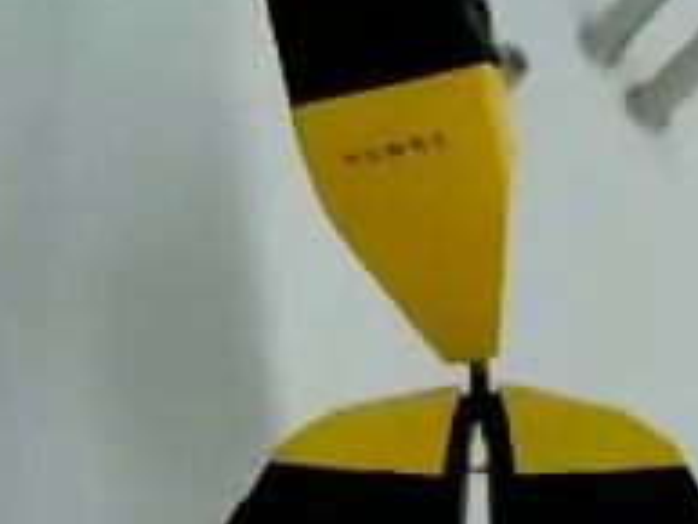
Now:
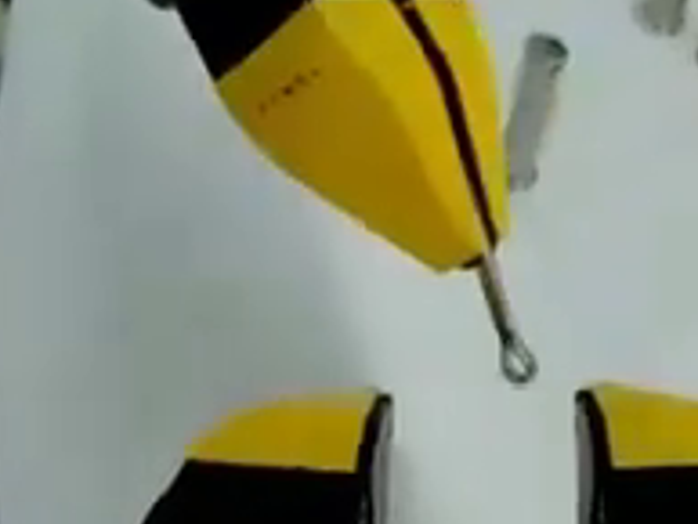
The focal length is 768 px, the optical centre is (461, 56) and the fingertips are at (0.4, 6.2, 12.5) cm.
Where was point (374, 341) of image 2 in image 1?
[280, 317]
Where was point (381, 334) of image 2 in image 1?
[275, 308]
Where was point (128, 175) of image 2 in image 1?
[33, 52]
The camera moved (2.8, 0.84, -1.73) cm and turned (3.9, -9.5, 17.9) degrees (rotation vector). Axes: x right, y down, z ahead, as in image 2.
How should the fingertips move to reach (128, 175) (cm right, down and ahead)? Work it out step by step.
Same point in image 1: (33, 52)
Lens distortion: too large to triangulate
Depth ≈ 25.9 cm
Right of the camera ≈ -12.1 cm
Down from the camera ≈ 4.3 cm
From the fingertips = (right, down, depth) - fingertips = (-12.1, 4.3, 25.9) - (0.4, 6.2, 12.5) = (-12.5, -1.9, 13.4) cm
Is that point where the fingertips would close? no
